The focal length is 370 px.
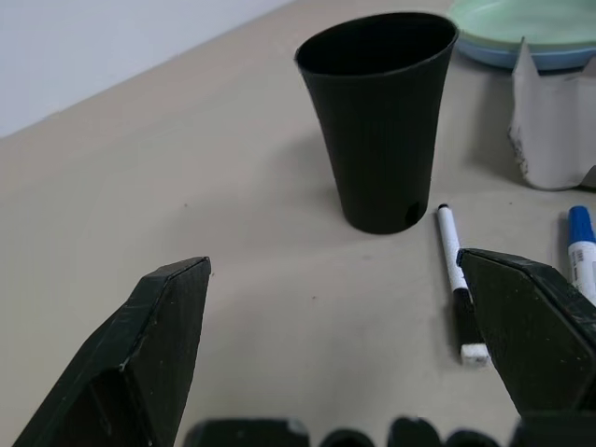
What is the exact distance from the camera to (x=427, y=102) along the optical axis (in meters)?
0.17

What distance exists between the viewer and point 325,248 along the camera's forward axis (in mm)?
223

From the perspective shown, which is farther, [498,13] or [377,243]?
[498,13]

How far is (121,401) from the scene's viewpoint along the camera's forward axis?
2.32 inches

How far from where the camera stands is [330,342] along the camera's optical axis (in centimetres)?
18.0

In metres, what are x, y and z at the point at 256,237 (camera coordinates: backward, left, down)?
(-0.241, 0.027, 0.009)

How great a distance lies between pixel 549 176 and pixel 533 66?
131mm

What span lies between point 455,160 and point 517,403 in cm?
20.3

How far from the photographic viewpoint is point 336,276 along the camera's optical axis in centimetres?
20.7

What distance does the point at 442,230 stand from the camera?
0.687 feet

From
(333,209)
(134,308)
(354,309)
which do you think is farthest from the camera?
(333,209)

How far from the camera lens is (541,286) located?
0.232ft

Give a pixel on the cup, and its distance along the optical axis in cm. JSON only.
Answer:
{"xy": [377, 121], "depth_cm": 16.7}

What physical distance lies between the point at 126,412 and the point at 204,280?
4.4 centimetres

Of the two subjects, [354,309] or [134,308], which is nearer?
[134,308]

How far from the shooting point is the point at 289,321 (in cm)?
19.2

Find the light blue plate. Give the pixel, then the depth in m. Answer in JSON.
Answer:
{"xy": [558, 61], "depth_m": 0.303}

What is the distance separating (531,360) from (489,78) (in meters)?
0.31

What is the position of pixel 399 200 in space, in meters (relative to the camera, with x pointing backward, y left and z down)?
(-0.203, -0.056, -0.013)
